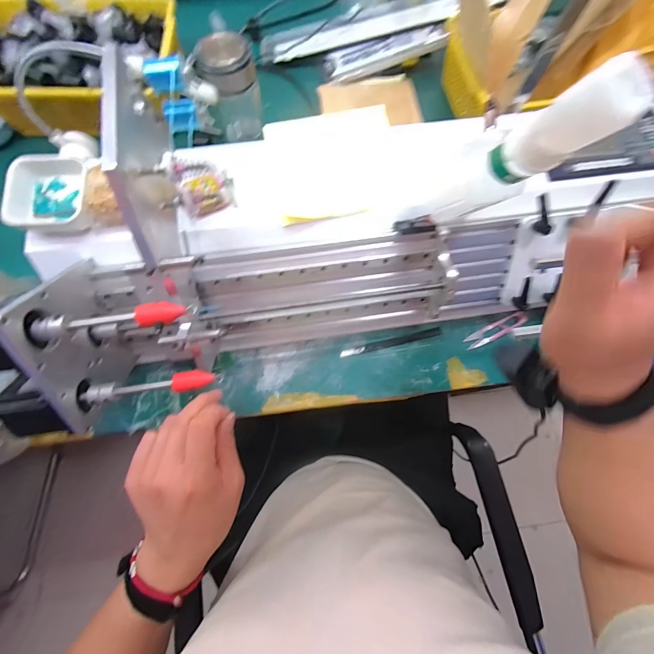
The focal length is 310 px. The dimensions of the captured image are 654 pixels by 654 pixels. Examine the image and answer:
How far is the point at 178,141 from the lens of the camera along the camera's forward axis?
0.31 m

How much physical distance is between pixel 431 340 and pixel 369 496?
23.7 centimetres

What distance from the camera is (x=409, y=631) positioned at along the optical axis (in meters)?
0.21

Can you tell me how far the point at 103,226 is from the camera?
345 millimetres

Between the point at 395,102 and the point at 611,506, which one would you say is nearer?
the point at 611,506

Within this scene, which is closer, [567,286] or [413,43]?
[567,286]

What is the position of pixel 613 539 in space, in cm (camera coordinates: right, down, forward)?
(25.6, 19.0, 27.6)

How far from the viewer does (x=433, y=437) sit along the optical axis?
61.7 cm

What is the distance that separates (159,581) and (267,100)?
812 millimetres

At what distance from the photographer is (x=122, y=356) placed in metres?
0.39

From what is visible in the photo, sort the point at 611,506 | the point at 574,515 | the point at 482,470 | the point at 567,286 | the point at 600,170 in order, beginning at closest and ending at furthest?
the point at 567,286 < the point at 611,506 < the point at 574,515 < the point at 600,170 < the point at 482,470

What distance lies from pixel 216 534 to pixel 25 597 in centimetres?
204.2

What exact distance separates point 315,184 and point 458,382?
33.4cm

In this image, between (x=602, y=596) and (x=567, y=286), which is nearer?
(x=567, y=286)

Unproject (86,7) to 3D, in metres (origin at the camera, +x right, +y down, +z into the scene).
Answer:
(-0.456, -0.607, 0.588)

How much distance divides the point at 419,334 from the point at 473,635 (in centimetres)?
32.4

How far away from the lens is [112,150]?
228 mm

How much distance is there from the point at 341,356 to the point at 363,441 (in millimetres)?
307

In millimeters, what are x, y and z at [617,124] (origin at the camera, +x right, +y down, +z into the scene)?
(162, -113, 173)

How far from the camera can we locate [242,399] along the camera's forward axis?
43.9 cm

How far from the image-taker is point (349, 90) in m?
0.62

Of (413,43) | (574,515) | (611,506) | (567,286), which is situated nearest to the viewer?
(567,286)

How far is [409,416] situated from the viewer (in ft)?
2.11
